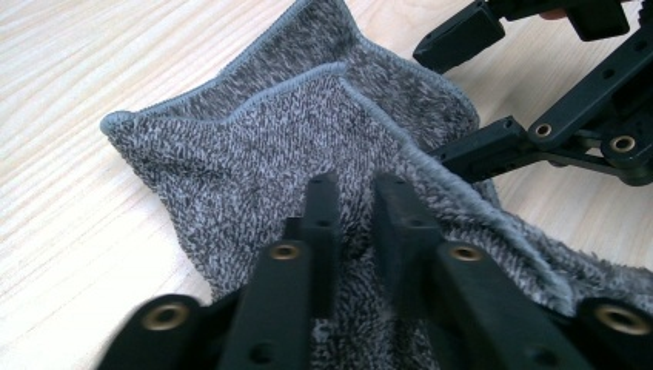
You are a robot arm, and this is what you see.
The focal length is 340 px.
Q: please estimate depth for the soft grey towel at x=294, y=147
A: It's roughly 0.153 m from the lens.
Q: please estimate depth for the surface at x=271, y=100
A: It's roughly 0.171 m from the lens.
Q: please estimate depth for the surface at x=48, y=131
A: It's roughly 0.171 m from the lens.
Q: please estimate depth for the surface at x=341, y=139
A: It's roughly 0.155 m from the lens.
